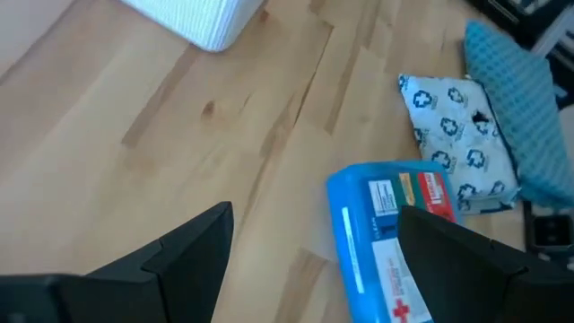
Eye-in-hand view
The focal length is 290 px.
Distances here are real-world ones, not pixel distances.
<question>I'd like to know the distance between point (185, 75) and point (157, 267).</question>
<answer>Roughly 9.9 in</answer>
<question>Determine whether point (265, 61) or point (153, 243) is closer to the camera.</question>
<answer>Point (153, 243)</answer>
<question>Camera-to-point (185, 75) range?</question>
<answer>Roughly 10.9 in</answer>
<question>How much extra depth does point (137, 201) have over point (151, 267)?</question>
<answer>Roughly 6.6 in</answer>
